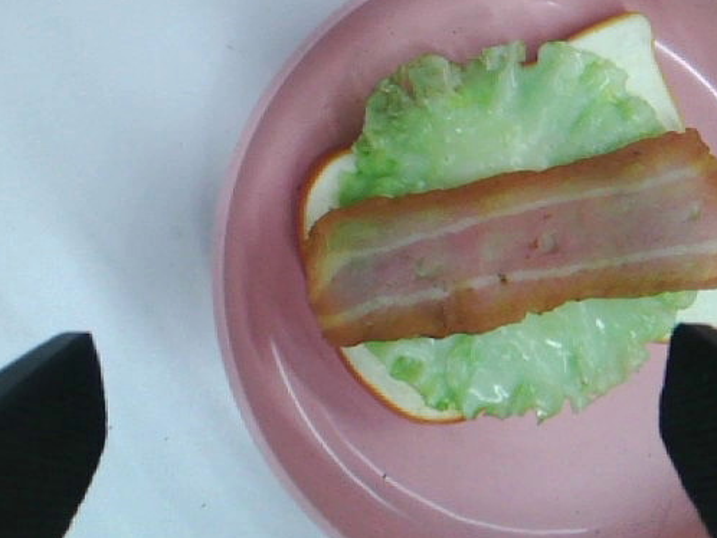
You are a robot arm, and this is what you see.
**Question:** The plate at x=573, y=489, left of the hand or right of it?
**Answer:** right

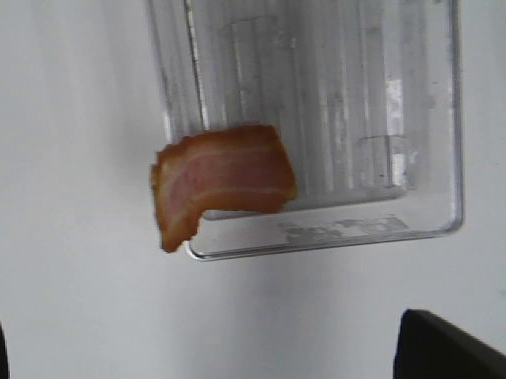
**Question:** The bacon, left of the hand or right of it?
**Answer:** right

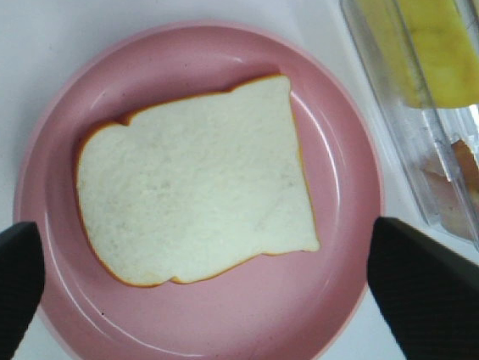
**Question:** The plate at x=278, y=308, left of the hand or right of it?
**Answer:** right

